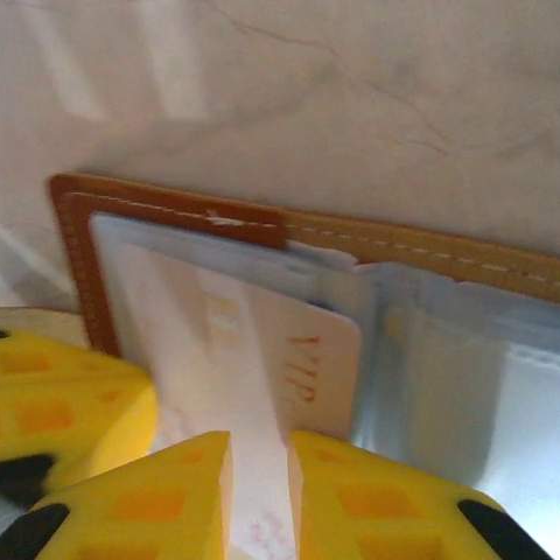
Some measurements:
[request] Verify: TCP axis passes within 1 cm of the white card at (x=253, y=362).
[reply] No
